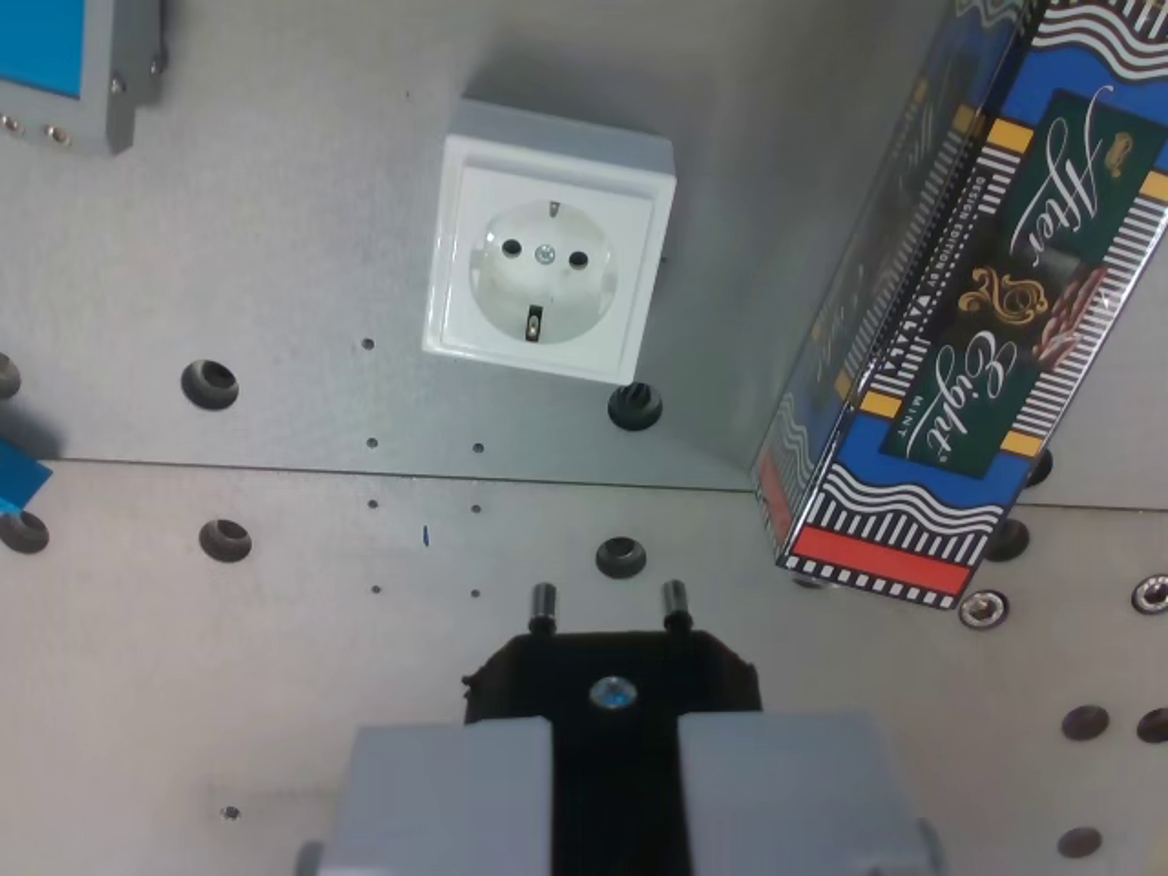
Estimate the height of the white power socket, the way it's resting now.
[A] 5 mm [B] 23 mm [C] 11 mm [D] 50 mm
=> [D] 50 mm
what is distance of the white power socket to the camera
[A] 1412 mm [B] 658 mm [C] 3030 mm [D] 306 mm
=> [D] 306 mm
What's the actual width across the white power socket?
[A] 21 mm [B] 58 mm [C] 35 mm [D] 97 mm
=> [B] 58 mm
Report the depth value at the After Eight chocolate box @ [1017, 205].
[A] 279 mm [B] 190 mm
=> [A] 279 mm
